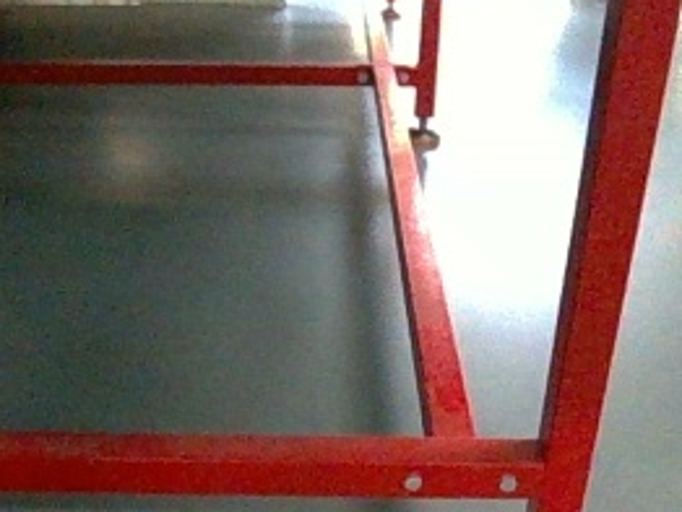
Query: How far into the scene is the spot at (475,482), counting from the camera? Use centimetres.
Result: 89.7 cm
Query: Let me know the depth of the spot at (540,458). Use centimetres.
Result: 89.6 cm
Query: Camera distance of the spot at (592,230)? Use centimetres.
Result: 78.1 cm
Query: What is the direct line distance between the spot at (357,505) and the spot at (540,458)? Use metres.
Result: 0.235 m
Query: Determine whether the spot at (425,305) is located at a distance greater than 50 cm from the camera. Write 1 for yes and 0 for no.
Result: 1
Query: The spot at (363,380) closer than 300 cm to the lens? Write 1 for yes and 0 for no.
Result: 1
